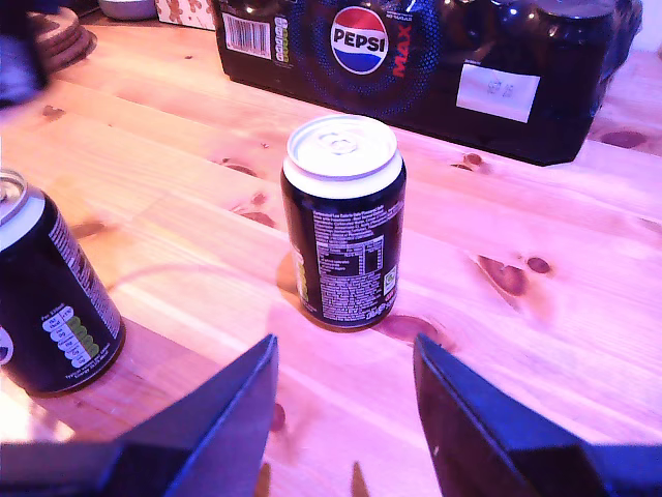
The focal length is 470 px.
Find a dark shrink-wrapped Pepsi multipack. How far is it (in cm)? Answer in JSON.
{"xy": [502, 77], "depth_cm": 37.1}
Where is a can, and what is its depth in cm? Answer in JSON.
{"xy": [343, 176], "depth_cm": 21.1}
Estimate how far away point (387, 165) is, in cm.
21.7
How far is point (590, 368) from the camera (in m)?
0.264
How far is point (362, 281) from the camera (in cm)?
25.3
